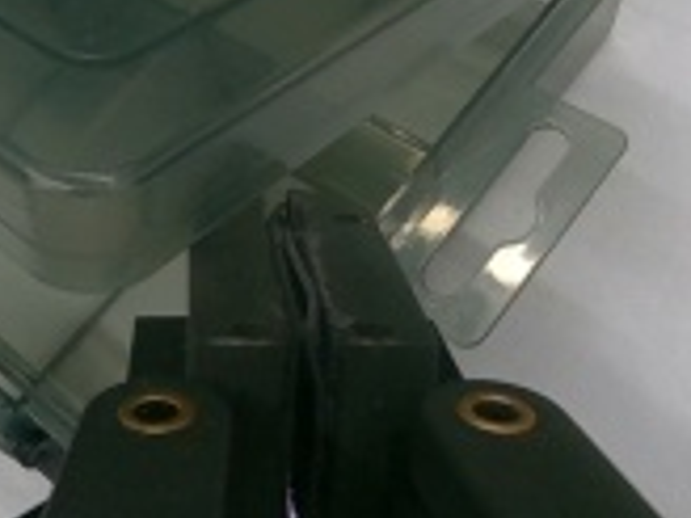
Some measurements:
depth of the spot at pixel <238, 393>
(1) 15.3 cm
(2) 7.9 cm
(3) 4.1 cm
(2) 7.9 cm
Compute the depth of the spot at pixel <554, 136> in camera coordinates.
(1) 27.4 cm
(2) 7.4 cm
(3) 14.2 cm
(3) 14.2 cm
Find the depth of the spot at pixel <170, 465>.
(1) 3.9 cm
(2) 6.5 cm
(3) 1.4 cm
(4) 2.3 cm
(2) 6.5 cm
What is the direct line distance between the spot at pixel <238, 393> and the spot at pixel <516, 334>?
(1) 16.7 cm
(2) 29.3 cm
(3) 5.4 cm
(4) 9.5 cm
(4) 9.5 cm
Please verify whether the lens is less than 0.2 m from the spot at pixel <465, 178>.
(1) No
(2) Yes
(2) Yes
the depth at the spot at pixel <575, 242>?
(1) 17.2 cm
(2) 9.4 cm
(1) 17.2 cm
